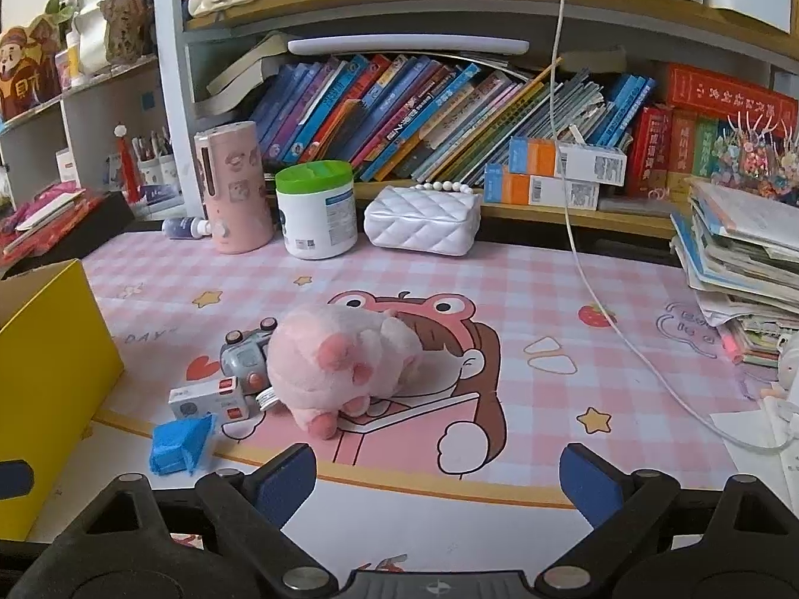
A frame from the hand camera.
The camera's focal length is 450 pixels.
After exchanging the positions of the green lid and the pink plush toy, would the camera see the pink plush toy as the more distant of the two?

Yes

Suppose the image is rotated 180 degrees. Which of the green lid or the pink plush toy would end up nearer the top edge?

The pink plush toy

If pixel rows were numbered from the bottom of the photo upward, which of the green lid or the pink plush toy would sit on a higher-numbered row?

The green lid

